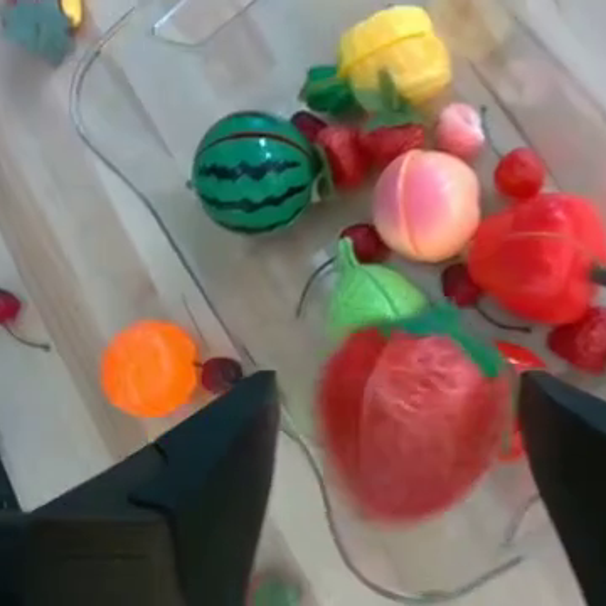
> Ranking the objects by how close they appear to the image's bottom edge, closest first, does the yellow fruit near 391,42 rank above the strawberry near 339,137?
no
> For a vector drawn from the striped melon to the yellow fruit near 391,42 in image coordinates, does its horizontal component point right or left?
right
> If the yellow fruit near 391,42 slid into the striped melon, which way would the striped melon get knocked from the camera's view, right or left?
left
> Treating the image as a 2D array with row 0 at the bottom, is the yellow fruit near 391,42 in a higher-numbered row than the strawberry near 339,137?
yes
